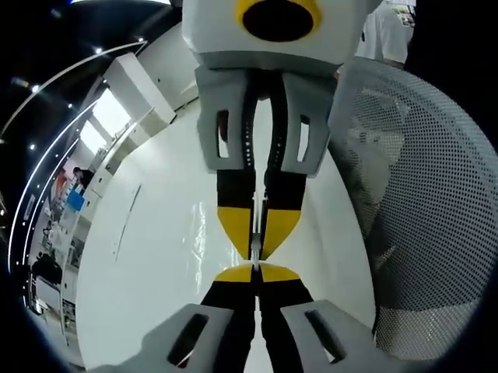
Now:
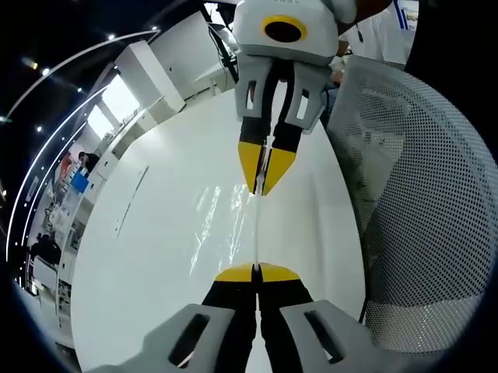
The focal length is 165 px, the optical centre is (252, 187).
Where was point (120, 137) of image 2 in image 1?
[113, 152]
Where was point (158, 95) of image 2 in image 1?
[148, 107]
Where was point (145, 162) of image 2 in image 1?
[139, 177]
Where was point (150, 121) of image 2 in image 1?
[142, 134]
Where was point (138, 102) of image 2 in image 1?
[129, 115]
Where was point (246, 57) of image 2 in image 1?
moved
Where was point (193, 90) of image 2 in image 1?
[182, 100]
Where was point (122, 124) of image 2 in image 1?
[114, 139]
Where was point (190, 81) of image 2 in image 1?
[179, 92]
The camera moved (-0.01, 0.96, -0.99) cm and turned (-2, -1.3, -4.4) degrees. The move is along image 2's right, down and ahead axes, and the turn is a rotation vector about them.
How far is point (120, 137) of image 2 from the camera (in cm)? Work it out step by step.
Match in image 1: (113, 152)
Lens distortion: too large to triangulate
Depth by eye ≈ 206.7 cm
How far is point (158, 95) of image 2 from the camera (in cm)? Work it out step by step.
Match in image 1: (148, 107)
Lens distortion: too large to triangulate
Depth by eye ≈ 302.3 cm
